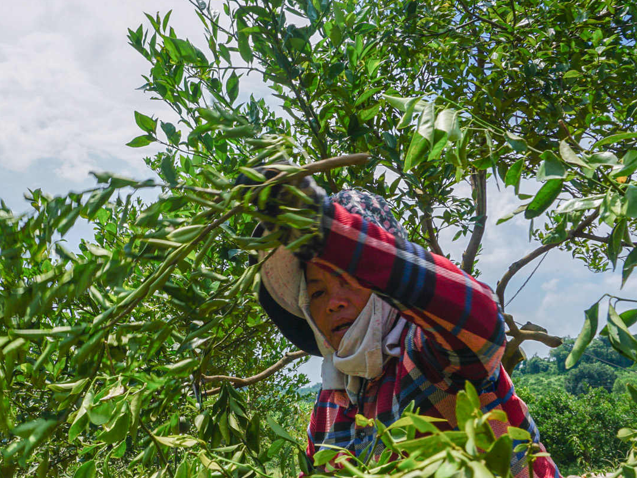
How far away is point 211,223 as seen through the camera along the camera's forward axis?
728 mm

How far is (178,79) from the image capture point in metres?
1.46

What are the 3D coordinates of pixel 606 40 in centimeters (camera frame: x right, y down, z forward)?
(90, -63, 215)

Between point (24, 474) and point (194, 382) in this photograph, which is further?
point (24, 474)

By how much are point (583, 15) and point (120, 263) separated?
202 centimetres

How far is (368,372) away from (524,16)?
55.8 inches

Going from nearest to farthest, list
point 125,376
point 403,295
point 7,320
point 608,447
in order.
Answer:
point 7,320 → point 125,376 → point 403,295 → point 608,447

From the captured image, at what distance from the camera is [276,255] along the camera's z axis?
1561 mm

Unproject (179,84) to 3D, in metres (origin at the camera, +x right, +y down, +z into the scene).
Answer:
(-0.34, -0.37, 1.48)

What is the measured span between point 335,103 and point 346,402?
0.87 meters

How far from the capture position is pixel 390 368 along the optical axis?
5.56 ft

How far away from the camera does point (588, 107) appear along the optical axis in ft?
6.38

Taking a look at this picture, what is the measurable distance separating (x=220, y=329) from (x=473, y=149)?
4.01 ft

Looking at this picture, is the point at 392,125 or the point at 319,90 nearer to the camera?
the point at 319,90

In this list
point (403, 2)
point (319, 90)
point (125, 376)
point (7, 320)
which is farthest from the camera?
point (403, 2)

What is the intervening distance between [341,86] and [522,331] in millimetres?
1499

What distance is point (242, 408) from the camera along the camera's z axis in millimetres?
1473

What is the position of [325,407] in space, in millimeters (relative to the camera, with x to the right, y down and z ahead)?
(19, 526, 1898)

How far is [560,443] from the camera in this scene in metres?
6.57

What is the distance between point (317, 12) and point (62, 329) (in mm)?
972

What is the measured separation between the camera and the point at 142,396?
82 cm

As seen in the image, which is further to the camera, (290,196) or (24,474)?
(24,474)

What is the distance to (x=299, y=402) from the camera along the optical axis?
371cm
